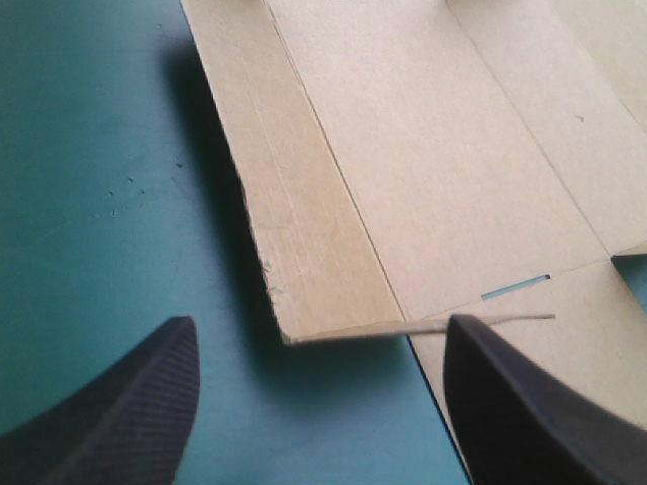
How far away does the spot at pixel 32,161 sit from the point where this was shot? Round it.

28 cm

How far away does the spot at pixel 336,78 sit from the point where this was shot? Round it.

36 cm

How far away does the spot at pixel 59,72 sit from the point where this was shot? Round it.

30 cm

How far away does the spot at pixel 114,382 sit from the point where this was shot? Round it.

9 cm

